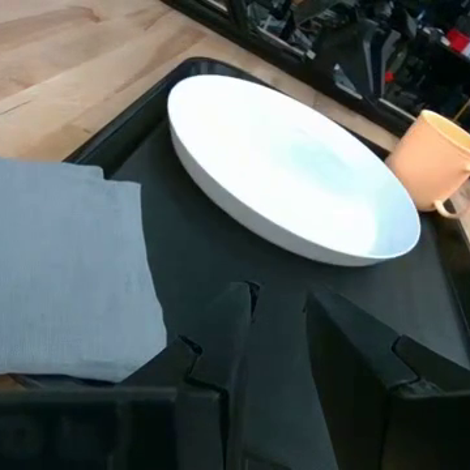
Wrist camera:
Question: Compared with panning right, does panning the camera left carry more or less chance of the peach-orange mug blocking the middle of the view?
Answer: less

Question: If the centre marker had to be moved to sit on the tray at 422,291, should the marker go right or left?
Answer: right

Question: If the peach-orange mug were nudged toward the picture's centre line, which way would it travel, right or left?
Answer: left

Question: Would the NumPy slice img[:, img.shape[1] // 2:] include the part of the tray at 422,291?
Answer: yes

